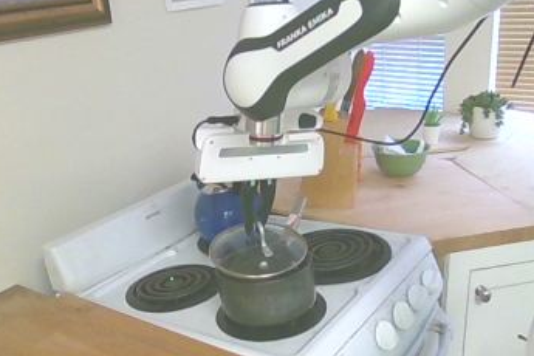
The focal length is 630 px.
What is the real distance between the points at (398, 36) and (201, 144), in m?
0.345
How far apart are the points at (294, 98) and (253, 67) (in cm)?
6.5
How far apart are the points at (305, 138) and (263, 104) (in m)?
0.199
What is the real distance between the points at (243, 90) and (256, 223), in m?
0.286
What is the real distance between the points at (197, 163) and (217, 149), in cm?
3.8
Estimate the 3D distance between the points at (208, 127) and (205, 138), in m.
0.016
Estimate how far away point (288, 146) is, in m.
0.943
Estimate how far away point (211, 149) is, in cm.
90.2
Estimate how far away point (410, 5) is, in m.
0.628
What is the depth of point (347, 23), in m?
0.652
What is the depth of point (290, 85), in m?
0.724
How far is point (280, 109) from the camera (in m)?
0.760
